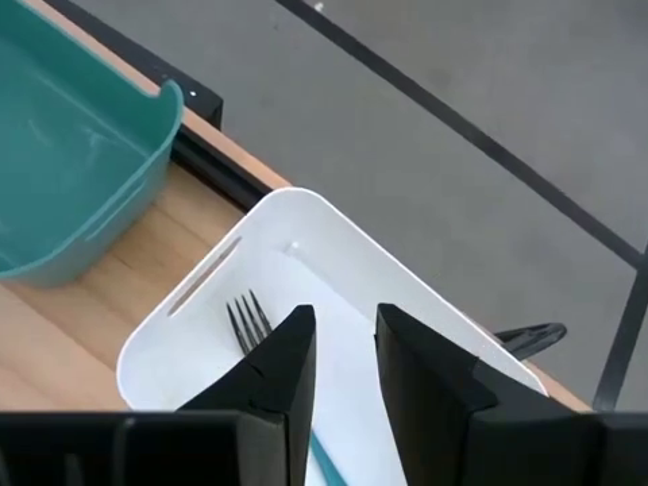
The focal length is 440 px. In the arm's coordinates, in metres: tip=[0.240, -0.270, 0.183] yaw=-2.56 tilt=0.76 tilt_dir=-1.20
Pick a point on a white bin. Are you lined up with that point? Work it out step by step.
White bin: pixel (326, 250)
Going straight down, the gripper lands at: (265, 381)
Gap right in the image ~ 0.030 m
Gap up in the image ~ 0.076 m
Image right, in the arm's axes = (cos(yaw), sin(yaw)) = (cos(-2.56), sin(-2.56)) = (-0.836, -0.549)
Image up, in the arm's axes = (-sin(yaw), cos(yaw)) = (0.549, -0.836)
Move = gap right * image right + gap up * image up = 0.030 * (-0.836, -0.549) + 0.076 * (0.549, -0.836) = (0.017, -0.080) m
New position = tip + move = (0.240, -0.270) + (0.017, -0.080) = (0.257, -0.350) m
Length of the move = sqrt(0.017**2 + (-0.080)**2) = 0.082 m
Lined up (within 0.02 m)? 0.082 >= 0.02, so no
